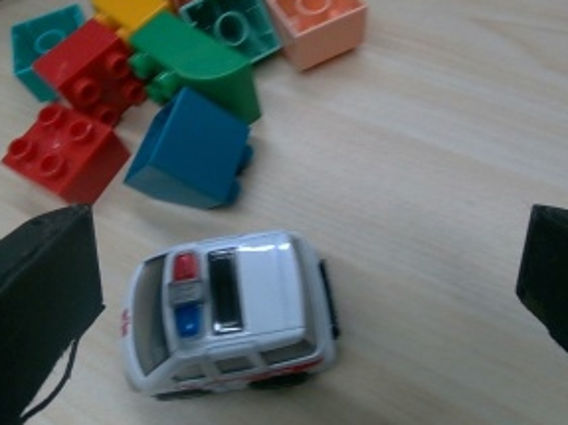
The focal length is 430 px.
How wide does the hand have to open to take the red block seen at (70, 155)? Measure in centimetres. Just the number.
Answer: 3.5
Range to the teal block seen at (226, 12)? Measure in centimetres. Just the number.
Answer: 17.9
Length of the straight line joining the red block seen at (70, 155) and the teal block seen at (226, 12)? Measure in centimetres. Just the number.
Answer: 8.5
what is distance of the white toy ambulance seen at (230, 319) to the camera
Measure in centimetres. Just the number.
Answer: 10.4
